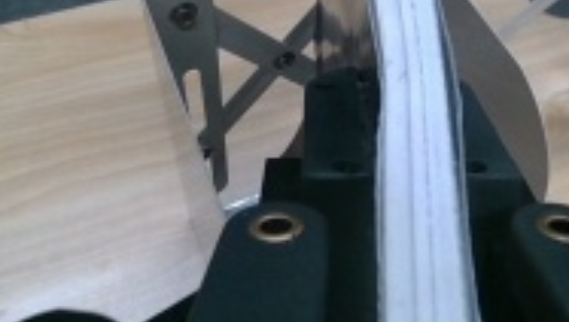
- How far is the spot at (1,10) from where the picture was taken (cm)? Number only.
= 121.6
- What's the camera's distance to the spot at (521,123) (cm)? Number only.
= 21.2
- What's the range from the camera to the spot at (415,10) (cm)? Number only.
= 8.1
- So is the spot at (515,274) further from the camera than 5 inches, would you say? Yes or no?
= No
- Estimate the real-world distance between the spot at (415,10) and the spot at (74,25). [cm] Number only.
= 35.9
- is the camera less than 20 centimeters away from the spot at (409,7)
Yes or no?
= Yes
